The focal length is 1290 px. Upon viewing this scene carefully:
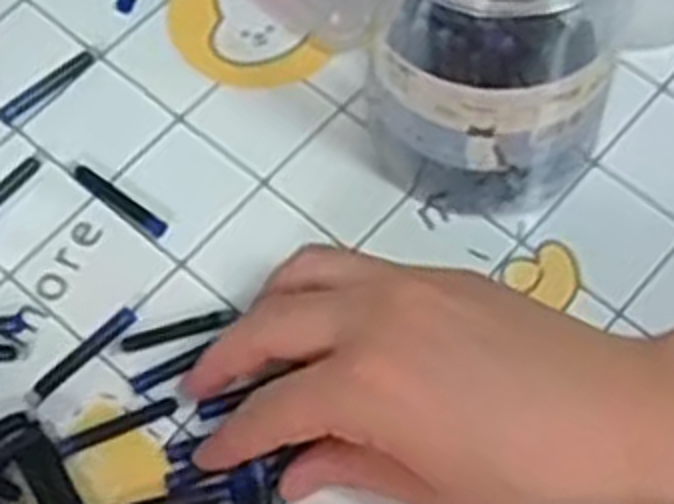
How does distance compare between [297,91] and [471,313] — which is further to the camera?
[297,91]

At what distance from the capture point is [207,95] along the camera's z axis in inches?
22.14

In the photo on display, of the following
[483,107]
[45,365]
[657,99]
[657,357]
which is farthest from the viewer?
[657,99]

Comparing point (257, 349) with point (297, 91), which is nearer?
point (257, 349)

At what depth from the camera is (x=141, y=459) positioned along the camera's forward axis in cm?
48.7

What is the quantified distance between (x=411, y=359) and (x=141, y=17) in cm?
25.0

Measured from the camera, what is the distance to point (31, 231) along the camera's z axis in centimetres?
53.7

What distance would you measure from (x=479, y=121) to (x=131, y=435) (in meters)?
0.18

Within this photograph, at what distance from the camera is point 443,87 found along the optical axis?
1.503 feet

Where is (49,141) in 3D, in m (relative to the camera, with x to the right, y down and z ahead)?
(-0.122, -0.047, 0.554)

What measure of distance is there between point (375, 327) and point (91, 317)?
0.490 feet

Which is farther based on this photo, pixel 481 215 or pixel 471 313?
pixel 481 215

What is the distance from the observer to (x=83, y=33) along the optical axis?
581mm

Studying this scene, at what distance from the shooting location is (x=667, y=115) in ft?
1.83

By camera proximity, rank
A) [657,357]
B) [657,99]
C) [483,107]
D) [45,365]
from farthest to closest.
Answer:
[657,99] → [45,365] → [483,107] → [657,357]

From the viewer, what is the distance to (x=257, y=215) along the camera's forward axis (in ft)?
1.76

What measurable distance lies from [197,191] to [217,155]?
0.063 feet

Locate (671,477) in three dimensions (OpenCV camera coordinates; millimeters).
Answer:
(103, 70, 398)

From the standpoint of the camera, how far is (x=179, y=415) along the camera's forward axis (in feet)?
1.62

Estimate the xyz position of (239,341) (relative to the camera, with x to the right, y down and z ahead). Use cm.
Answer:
(-3.5, 3.2, 46.7)

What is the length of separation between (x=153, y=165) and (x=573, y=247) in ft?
0.59

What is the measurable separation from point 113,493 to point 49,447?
3.0cm

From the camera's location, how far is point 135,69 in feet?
1.87
